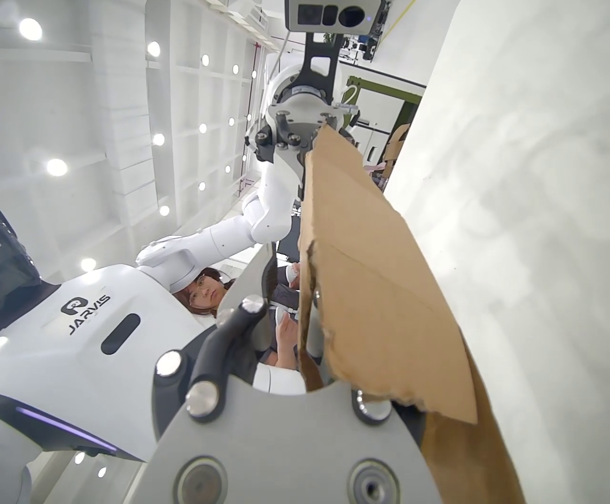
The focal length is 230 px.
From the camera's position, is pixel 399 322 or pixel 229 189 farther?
pixel 229 189

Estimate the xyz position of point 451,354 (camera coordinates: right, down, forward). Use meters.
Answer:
(0.056, 0.042, 0.077)

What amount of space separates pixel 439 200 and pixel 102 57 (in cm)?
514.8

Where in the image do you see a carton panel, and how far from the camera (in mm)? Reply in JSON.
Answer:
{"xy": [381, 305], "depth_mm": 77}

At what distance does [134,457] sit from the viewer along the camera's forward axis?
0.31 metres

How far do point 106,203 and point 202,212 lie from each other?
2.41 metres

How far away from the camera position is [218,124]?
6.08 meters

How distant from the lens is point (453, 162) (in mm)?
348

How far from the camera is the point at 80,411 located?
266 millimetres

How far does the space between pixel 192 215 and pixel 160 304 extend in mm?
6385

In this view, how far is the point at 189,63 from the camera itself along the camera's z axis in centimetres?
463.9

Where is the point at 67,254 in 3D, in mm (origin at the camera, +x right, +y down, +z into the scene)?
(-3874, 252, 3587)

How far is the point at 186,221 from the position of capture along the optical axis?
600.8 cm

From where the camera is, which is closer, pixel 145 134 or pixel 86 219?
pixel 86 219

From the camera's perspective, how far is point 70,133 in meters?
3.30

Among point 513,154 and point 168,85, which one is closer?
point 513,154

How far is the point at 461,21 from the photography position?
0.39 meters

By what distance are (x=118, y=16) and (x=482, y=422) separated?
5.50 m
